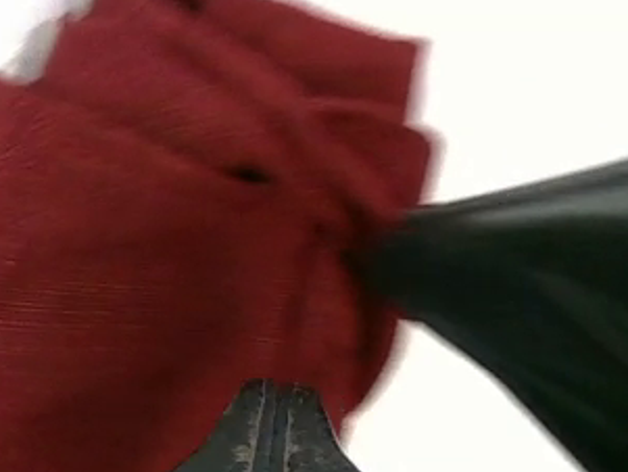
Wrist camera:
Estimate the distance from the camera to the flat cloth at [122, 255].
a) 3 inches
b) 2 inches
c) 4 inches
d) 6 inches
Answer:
d) 6 inches
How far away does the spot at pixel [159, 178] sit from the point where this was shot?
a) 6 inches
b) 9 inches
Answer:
a) 6 inches
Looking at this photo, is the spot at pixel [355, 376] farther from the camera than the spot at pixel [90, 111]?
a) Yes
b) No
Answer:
a) Yes
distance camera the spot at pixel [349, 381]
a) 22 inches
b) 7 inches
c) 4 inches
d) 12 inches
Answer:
b) 7 inches
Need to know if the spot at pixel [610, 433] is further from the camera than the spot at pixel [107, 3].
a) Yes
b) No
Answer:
b) No
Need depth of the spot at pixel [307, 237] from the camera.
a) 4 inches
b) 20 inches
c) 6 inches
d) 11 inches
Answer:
c) 6 inches
